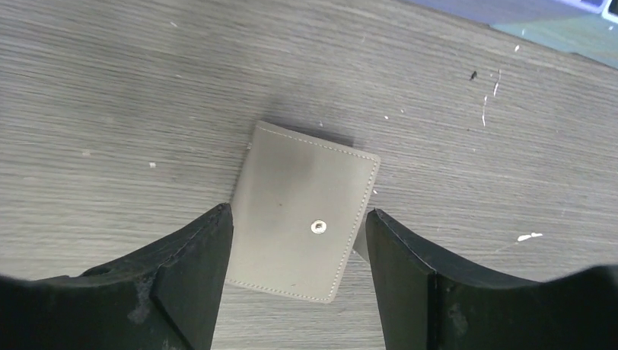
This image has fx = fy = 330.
In this image, the depth of pixel 354,235 is roughly 8.2 inches.
The distance separating pixel 161,216 and pixel 587,252 is roughly 15.3 inches.
The distance from the camera to pixel 509,145 is 10.0 inches.
In terms of distance to the camera, between pixel 366,123 and pixel 501,180 the larger belongs to pixel 501,180.
Seen from the camera, pixel 587,252 lies at a depth of 12.7 inches.
